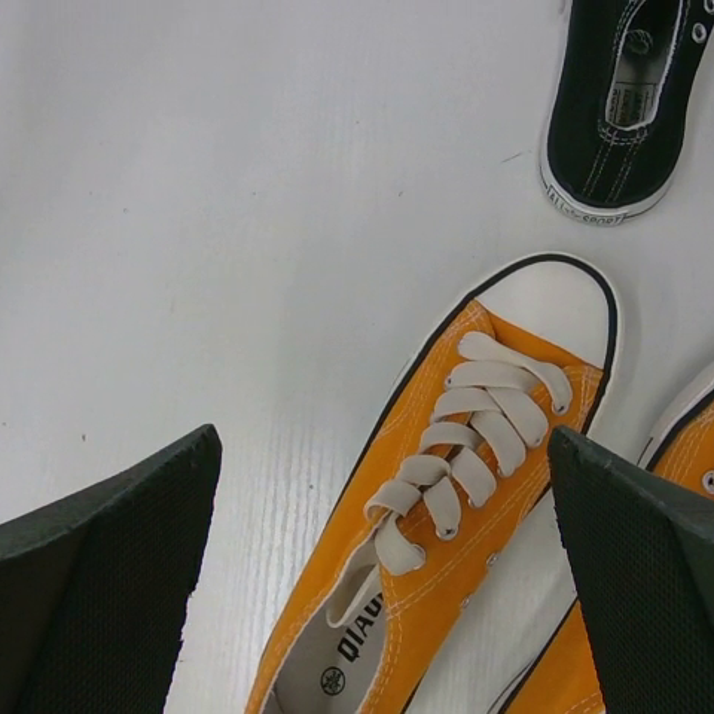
Q: A tool is carried from the black canvas sneaker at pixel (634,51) straight over to the orange shoe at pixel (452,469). Does it head left or right in the picture?
A. left
B. right
A: A. left
Q: Which way, left or right, should a helper shove the black canvas sneaker, as seen by the camera, so the gap between it and the gripper grows?
A. right
B. left
A: A. right
